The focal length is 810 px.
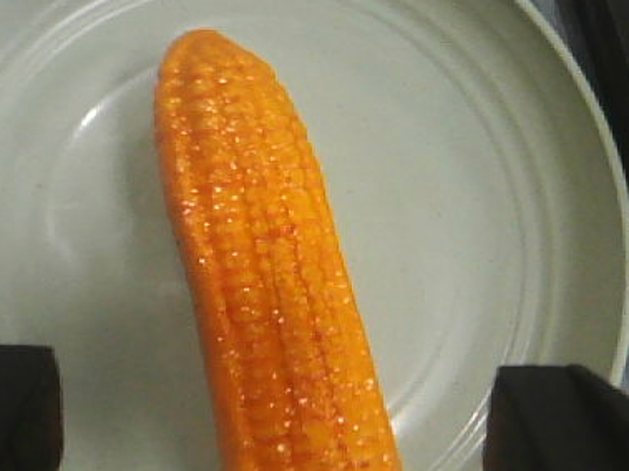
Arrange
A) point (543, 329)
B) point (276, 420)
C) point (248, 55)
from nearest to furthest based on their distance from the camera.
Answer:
point (276, 420), point (248, 55), point (543, 329)

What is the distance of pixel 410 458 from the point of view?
22.2 cm

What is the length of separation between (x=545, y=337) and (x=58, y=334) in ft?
0.431

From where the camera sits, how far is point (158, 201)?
224 millimetres

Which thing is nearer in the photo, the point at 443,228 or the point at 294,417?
the point at 294,417

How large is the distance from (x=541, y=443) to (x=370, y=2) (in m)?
0.178

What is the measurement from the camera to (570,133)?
0.756 ft

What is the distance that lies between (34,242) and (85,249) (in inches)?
0.53

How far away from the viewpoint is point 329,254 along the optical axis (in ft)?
0.636

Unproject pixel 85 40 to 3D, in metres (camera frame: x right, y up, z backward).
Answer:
(-0.064, 0.055, -0.225)

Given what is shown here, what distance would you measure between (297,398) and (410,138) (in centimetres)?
9.3

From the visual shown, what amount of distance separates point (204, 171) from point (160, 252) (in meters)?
0.039

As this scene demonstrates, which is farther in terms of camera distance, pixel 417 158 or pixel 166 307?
pixel 417 158

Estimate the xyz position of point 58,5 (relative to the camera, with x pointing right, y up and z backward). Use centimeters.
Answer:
(-7.0, 6.3, -22.1)

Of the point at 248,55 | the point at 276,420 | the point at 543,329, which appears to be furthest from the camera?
the point at 543,329

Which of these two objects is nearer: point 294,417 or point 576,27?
point 294,417

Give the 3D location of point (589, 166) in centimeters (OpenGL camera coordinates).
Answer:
(7.6, 1.9, -22.8)

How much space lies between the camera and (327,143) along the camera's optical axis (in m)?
0.237

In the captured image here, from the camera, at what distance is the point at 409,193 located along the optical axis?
238 mm

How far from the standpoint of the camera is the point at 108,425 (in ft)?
0.686

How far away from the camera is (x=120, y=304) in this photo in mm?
216

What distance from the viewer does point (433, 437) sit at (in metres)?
0.224

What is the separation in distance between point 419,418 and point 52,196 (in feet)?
0.383
